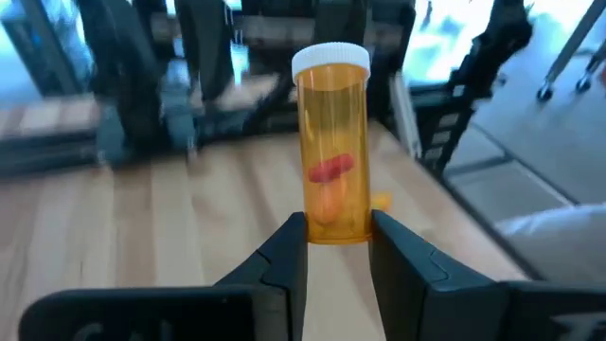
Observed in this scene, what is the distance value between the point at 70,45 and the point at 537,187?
258.0 cm

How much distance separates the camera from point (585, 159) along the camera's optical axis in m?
1.908

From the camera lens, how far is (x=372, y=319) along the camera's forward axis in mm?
281

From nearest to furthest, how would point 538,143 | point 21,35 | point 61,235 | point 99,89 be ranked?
point 61,235 < point 99,89 < point 21,35 < point 538,143

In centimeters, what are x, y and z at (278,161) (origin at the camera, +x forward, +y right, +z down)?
(43.5, -3.9, -1.7)

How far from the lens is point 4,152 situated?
1.271 ft

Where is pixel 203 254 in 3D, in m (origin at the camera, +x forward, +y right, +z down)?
(0.317, -0.107, 0.084)

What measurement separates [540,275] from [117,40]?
1.676 ft

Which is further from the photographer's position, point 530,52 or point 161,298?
point 530,52

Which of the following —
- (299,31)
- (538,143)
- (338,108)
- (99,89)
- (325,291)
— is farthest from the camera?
(538,143)

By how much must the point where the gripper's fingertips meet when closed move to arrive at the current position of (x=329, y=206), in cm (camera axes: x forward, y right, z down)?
(-1.1, -0.3, -0.9)

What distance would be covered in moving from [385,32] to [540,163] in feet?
7.037

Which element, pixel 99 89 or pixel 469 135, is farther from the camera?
pixel 469 135

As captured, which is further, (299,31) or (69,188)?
(69,188)

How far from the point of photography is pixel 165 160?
41.7 cm

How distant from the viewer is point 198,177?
399 mm

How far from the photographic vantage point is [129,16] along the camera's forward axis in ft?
0.994

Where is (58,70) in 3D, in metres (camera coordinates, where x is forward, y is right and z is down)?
(1.430, -1.169, -0.485)

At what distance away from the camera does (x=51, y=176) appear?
380mm

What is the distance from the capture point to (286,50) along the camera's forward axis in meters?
0.218

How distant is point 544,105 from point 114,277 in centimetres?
304.7

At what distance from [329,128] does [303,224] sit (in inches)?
1.23

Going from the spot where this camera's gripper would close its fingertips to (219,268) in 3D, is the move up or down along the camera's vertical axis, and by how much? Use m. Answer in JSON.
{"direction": "down", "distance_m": 0.076}

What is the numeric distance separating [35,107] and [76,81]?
1291 mm

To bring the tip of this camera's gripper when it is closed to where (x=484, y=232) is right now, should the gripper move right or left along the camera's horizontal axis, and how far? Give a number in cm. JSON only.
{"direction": "right", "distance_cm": 20.5}

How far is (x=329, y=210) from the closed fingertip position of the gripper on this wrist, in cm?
1.4

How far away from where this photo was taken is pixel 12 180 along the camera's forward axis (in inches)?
14.54
